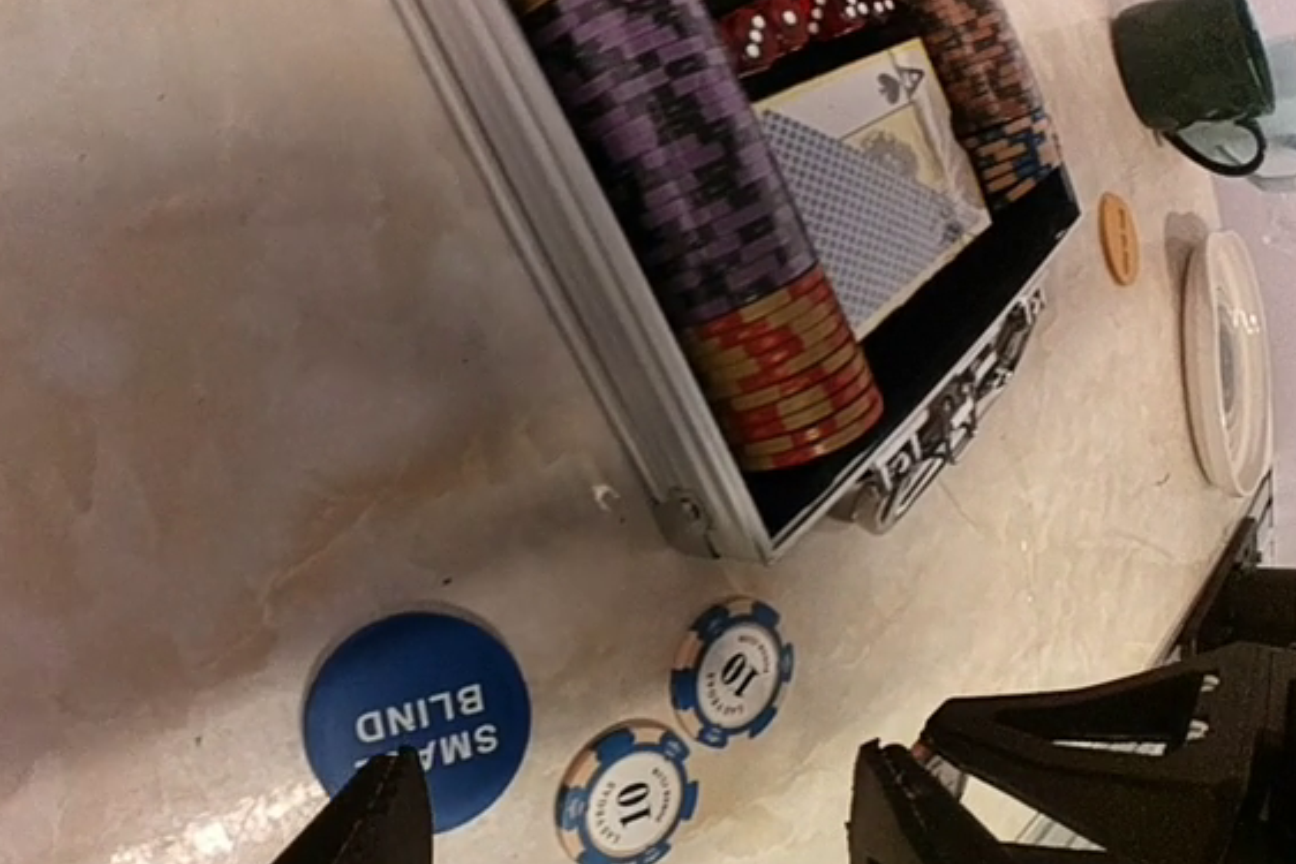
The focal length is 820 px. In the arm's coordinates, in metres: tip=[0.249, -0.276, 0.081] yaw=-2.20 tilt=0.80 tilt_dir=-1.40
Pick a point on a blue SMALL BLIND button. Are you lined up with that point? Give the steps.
Blue SMALL BLIND button: at (413, 720)
Spot straight below the gripper: (425, 672)
Offset right in the image ≈ -0.004 m
Offset up in the image ≈ -0.010 m
Image right, in the arm's axes = (cos(yaw), sin(yaw)) = (cos(-2.20), sin(-2.20)) = (-0.589, -0.808)
Image up, in the arm's axes = (-sin(yaw), cos(yaw)) = (0.808, -0.589)
Move = offset right · image right + offset up · image up = -0.004 · (-0.589, -0.808) + (-0.010) · (0.808, -0.589) = (-0.006, 0.009) m
Target = tip + move = (0.249, -0.276) + (-0.006, 0.009) = (0.243, -0.267) m
Distance to move = √((-0.006)² + 0.009²) = 0.011 m
Lined up (within 0.02 m)? 0.011 < 0.02, so yes
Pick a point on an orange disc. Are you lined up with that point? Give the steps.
Orange disc: at (1119, 238)
Spot straight below the gripper: (425, 672)
Offset right in the image ≈ 0.359 m
Offset up in the image ≈ 0.146 m
Image right, in the arm's axes = (cos(yaw), sin(yaw)) = (cos(-2.20), sin(-2.20)) = (-0.589, -0.808)
Image up, in the arm's axes = (-sin(yaw), cos(yaw)) = (0.808, -0.589)
Move = offset right · image right + offset up · image up = 0.359 · (-0.589, -0.808) + 0.146 · (0.808, -0.589) = (-0.093, -0.376) m
Target = tip + move = (0.249, -0.276) + (-0.093, -0.376) = (0.156, -0.652) m
Distance to move = √((-0.093)² + (-0.376)²) = 0.387 m
Lined up (within 0.02 m)? 0.387 ≥ 0.02, so no
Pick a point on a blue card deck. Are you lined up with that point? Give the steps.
Blue card deck: at (868, 215)
Spot straight below the gripper: (425, 672)
Offset right in the image ≈ 0.109 m
Offset up in the image ≈ 0.104 m
Image right, in the arm's axes = (cos(yaw), sin(yaw)) = (cos(-2.20), sin(-2.20)) = (-0.589, -0.808)
Image up, in the arm's axes = (-sin(yaw), cos(yaw)) = (0.808, -0.589)
Move = offset right · image right + offset up · image up = 0.109 · (-0.589, -0.808) + 0.104 · (0.808, -0.589) = (0.020, -0.149) m
Target = tip + move = (0.249, -0.276) + (0.020, -0.149) = (0.269, -0.425) m
Distance to move = √(0.020² + (-0.149)²) = 0.150 m
Lined up (within 0.02 m)? 0.150 ≥ 0.02, so no
